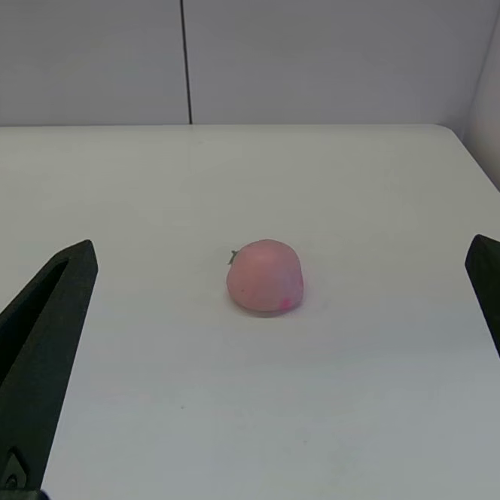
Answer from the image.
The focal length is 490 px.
### What's the grasp width for the peach seen at <265, 276> (cm)? Number only.
6.2

### How far away from the viewer does the counter seen at <205, 422> sit (cm)? Number only.
32.8

